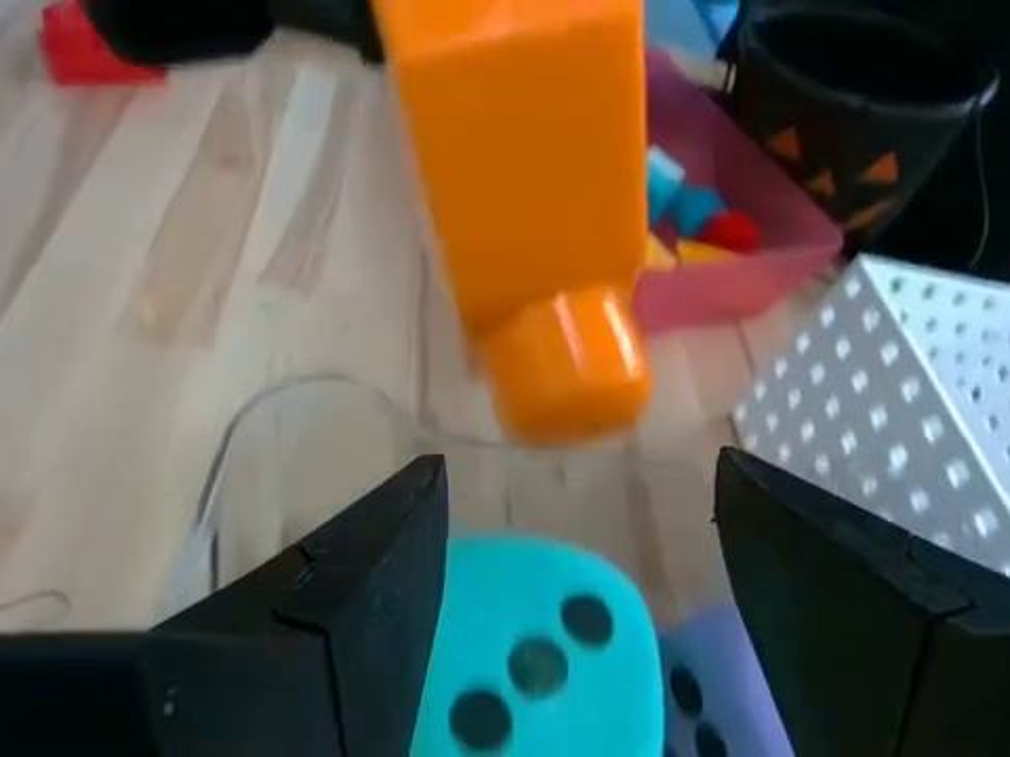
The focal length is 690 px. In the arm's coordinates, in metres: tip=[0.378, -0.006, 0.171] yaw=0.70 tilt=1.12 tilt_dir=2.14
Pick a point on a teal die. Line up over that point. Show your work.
Teal die: pixel (541, 690)
Going straight down, the gripper lands at: (474, 693)
Error right in the picture ≈ 0.019 m
Error up in the picture ≈ 0.002 m
Picture right, in the arm's axes = (cos(yaw), sin(yaw)) = (cos(0.70), sin(0.70)) = (0.765, 0.644)
Picture up, in the arm's axes = (-sin(yaw), cos(yaw)) = (-0.644, 0.765)
Move = error right × picture right + error up × picture up = 0.019 × (0.765, 0.644) + 0.002 × (-0.644, 0.765) = (0.013, 0.014) m
Target = tip + move = (0.378, -0.006) + (0.013, 0.014) = (0.391, 0.008) m
Length of the move = √(0.013² + 0.014²) = 0.019 m
Lined up to begin with (within 0.02 m)? 0.019 < 0.02, so yes
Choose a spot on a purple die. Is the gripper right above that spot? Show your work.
Purple die: pixel (724, 722)
Going straight down, the gripper lands at: (474, 693)
Error right in the picture ≈ 0.081 m
Error up in the picture ≈ 0.002 m
Picture right, in the arm's axes = (cos(yaw), sin(yaw)) = (cos(0.70), sin(0.70)) = (0.765, 0.644)
Picture up, in the arm's axes = (-sin(yaw), cos(yaw)) = (-0.644, 0.765)
Move = error right × picture right + error up × picture up = 0.081 × (0.765, 0.644) + 0.002 × (-0.644, 0.765) = (0.061, 0.054) m
Target = tip + move = (0.378, -0.006) + (0.061, 0.054) = (0.439, 0.048) m
Length of the move = √(0.061² + 0.054²) = 0.081 m
Lined up (within 0.02 m)? 0.081 ≥ 0.02, so no
